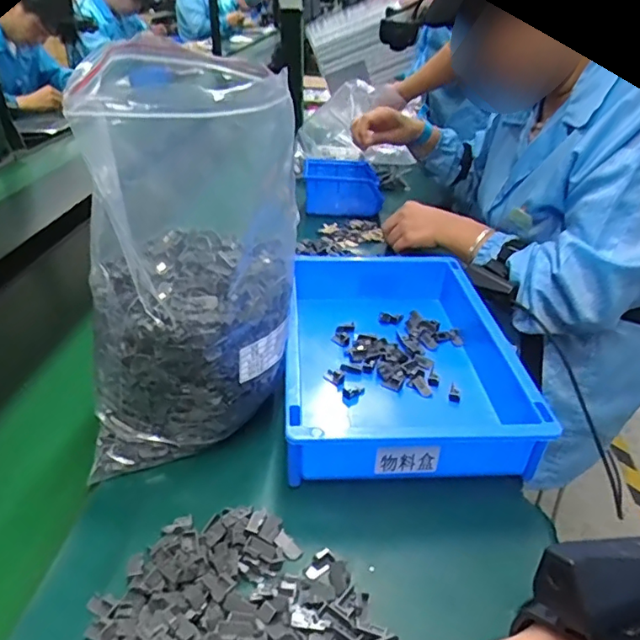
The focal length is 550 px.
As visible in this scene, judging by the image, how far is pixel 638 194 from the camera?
0.61 meters

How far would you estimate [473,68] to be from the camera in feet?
2.44

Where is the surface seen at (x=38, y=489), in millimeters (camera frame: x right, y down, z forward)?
(-225, 135, 438)

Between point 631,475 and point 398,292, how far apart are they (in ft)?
3.83

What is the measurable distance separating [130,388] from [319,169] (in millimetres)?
695

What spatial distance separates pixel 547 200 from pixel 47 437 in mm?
619

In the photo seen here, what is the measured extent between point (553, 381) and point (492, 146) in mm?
382

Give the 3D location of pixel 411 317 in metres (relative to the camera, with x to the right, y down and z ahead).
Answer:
(0.106, -0.002, 0.638)

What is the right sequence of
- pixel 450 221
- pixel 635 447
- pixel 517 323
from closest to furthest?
pixel 517 323 → pixel 450 221 → pixel 635 447

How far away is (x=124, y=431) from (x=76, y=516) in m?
0.07

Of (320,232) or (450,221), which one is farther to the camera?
(320,232)

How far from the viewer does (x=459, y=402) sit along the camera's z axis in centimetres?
51.9

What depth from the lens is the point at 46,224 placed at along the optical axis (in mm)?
814

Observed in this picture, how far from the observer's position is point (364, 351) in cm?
58.1

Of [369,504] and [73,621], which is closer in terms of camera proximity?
[73,621]

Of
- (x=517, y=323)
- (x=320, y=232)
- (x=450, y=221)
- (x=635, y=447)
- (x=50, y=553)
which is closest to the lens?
(x=50, y=553)

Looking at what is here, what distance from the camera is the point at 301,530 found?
0.43 m

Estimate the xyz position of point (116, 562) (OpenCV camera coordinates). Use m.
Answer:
(-0.143, 0.170, 0.386)

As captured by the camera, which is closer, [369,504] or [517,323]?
[369,504]

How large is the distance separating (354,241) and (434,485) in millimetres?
511

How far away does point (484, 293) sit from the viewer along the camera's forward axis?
0.70 metres

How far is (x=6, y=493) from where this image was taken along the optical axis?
434mm

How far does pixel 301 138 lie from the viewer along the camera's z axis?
3.695 feet
